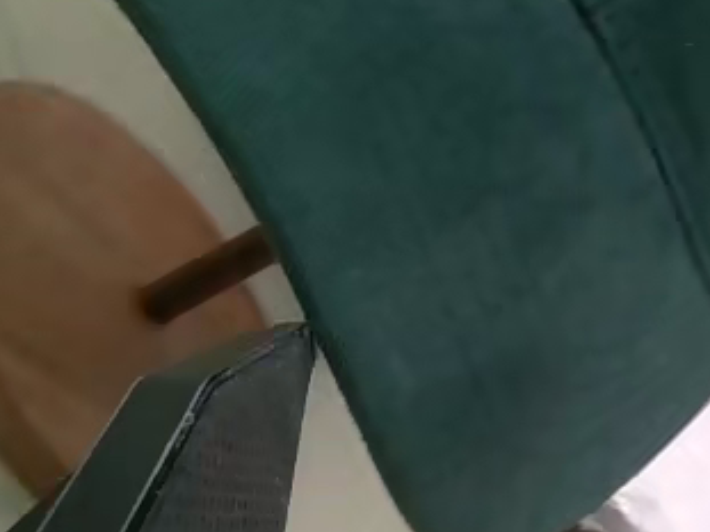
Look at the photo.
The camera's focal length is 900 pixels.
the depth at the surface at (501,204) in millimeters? 145 mm
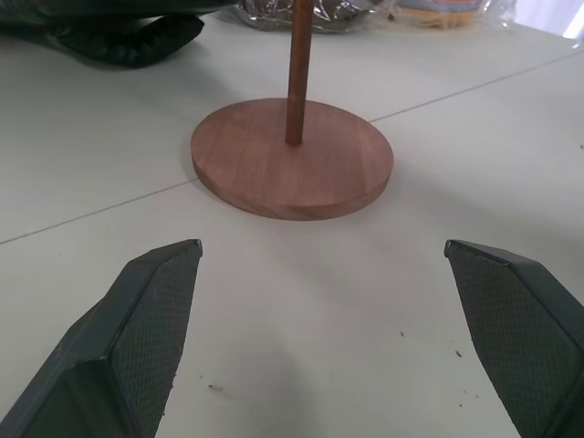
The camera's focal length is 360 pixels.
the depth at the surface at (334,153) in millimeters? 242 mm
